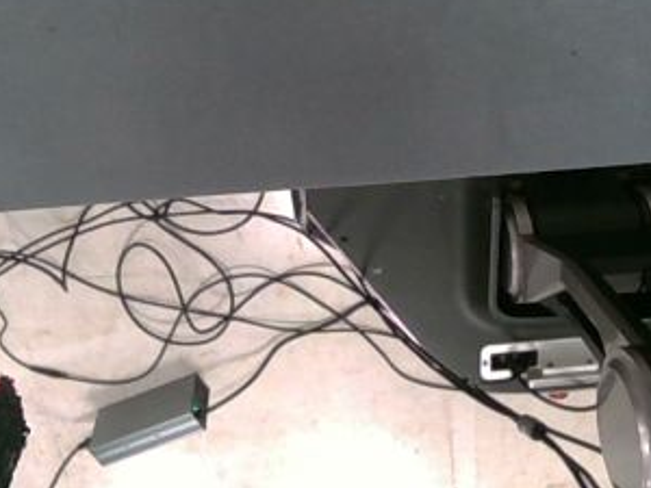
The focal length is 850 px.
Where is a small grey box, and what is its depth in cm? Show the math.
Location: (166, 411)
Edge pixels: (91, 440), (207, 398)
Size in the image = sqrt((207 - 91)^2 + (440 - 398)^2) = 123 px
Actual size: about 21.5 cm
Distance = focal length * actual size / size in the image = 850 * 21.5 / 123 = 148.6 cm
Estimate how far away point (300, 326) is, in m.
1.429
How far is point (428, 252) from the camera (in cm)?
97.2
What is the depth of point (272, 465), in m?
1.609
